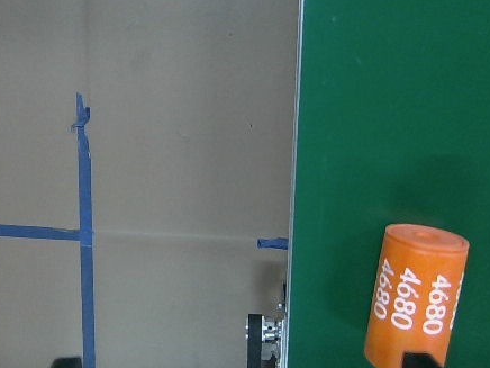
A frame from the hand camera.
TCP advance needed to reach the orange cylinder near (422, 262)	4.9 inches
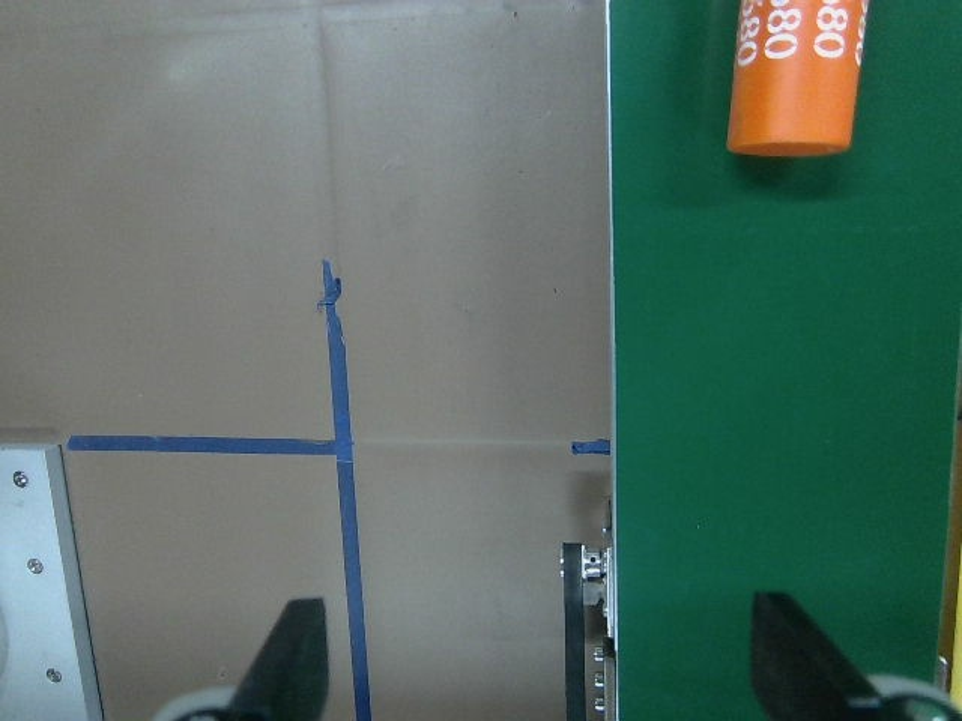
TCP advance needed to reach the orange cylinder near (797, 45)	4.5 inches
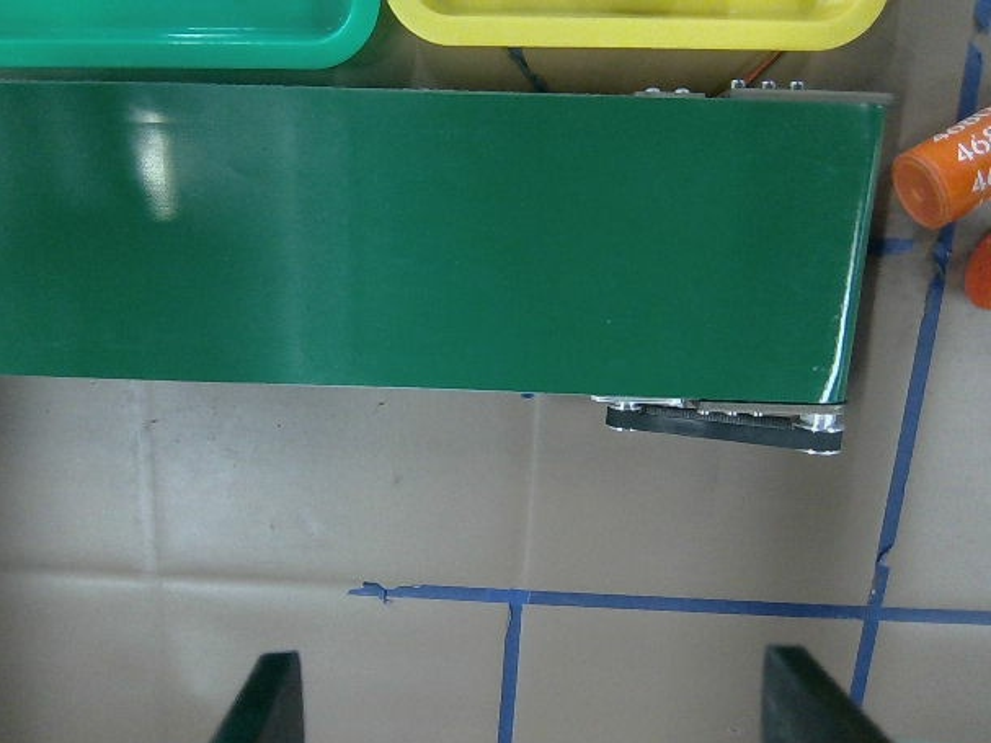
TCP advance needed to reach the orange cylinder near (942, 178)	10.0 inches
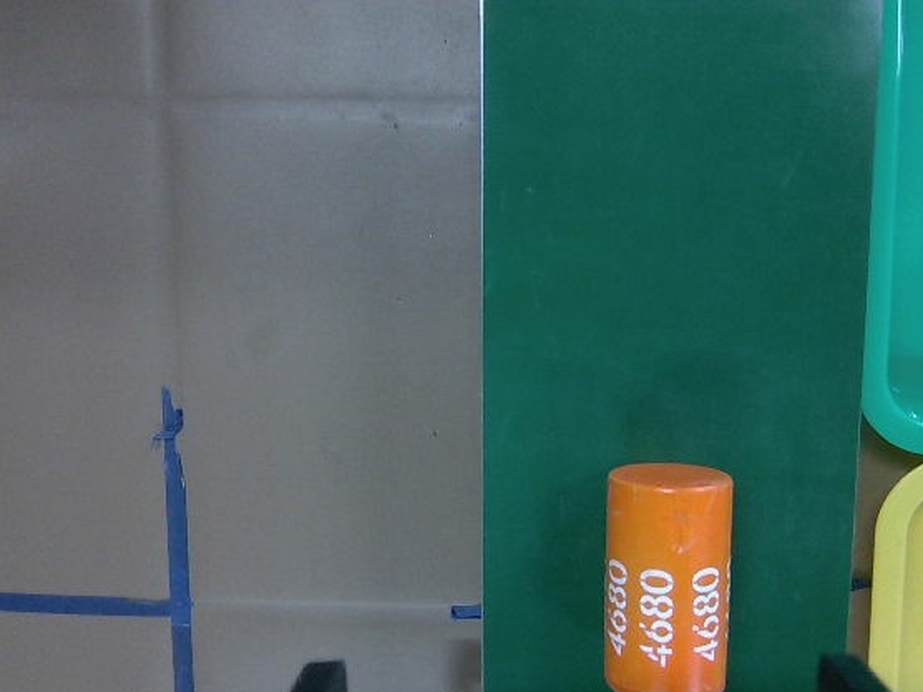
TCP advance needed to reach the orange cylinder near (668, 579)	4.3 inches
